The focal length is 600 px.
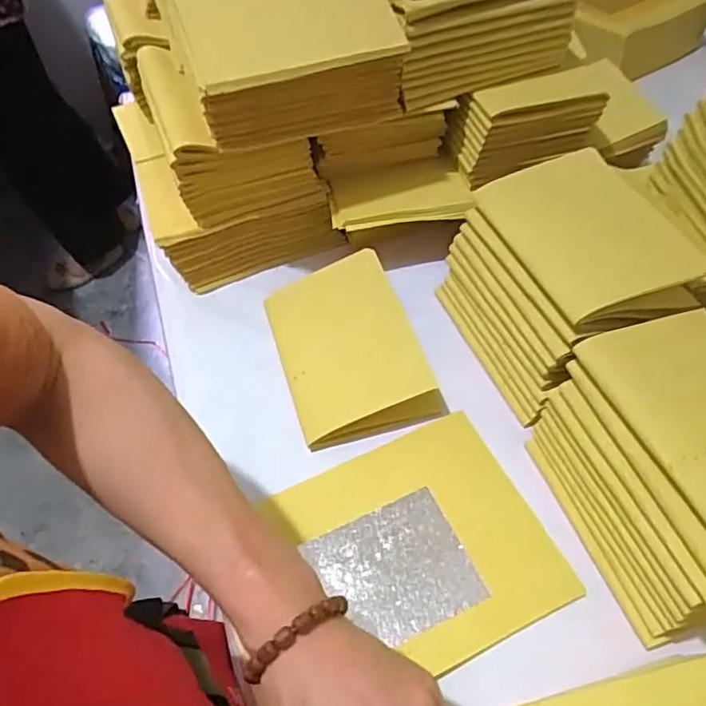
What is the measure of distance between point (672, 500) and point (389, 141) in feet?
1.262

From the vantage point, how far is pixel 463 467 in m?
0.470

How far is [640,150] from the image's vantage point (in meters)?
0.611

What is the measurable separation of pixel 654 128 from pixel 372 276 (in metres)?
0.325

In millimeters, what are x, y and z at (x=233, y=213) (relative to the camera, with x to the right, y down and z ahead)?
(-110, -128, 553)

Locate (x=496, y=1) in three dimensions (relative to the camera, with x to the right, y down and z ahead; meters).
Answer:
(0.114, -0.281, 0.479)

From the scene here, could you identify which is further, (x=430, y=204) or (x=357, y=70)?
(x=430, y=204)

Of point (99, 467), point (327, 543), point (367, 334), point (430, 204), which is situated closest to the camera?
point (99, 467)

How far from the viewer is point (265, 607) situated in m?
0.280

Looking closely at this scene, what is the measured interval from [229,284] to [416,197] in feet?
0.668

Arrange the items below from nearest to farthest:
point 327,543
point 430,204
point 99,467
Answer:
point 99,467 < point 327,543 < point 430,204

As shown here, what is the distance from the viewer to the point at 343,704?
9.73 inches

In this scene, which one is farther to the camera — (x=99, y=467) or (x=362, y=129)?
(x=362, y=129)

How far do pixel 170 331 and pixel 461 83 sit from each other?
1.156ft

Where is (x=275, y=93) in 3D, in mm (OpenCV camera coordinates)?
(-58, -193, 447)

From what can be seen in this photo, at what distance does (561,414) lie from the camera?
440mm

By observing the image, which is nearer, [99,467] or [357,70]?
[99,467]

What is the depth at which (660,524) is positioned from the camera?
361mm

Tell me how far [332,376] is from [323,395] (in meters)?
0.018

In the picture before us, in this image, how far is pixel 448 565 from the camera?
1.393 ft

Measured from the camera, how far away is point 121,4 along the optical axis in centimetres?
67.4

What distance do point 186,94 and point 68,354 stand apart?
0.354 m

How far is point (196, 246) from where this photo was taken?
563mm
